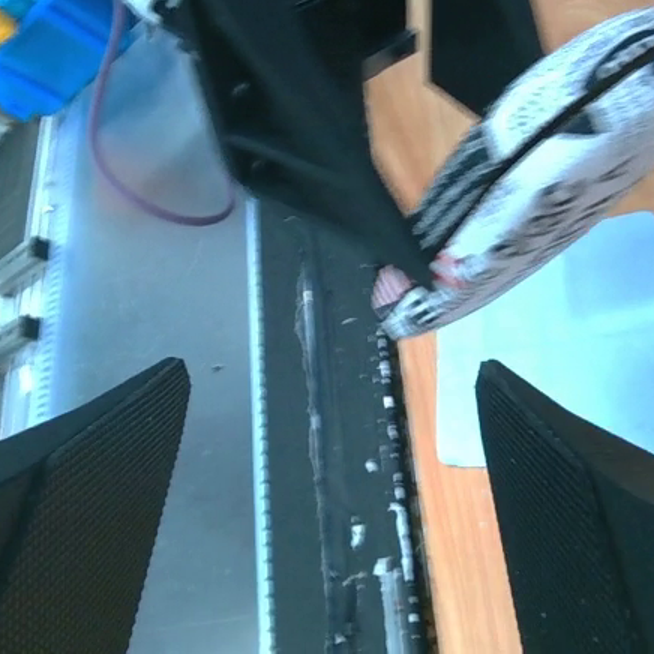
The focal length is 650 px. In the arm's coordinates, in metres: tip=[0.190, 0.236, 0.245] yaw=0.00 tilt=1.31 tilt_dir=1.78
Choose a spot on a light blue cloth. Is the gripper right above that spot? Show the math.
Light blue cloth: at (579, 332)
Going straight down, the gripper lands at: (631, 466)
Offset right in the picture ~ -0.017 m
Offset up in the picture ~ 0.073 m
Picture right, in the arm's axes = (cos(yaw), sin(yaw)) = (cos(0.00), sin(0.00)) = (1.000, 0.000)
Picture up, in the arm's axes = (-sin(yaw), cos(yaw)) = (0.000, 1.000)
Move = offset right * picture right + offset up * picture up = -0.017 * (1.000, 0.000) + 0.073 * (0.000, 1.000) = (-0.017, 0.073) m
New position = tip + move = (0.190, 0.236) + (-0.017, 0.073) = (0.173, 0.309) m
Length of the move = sqrt((-0.017)**2 + 0.073**2) = 0.075 m
Lined up (within 0.02 m)? 0.075 >= 0.02, so no
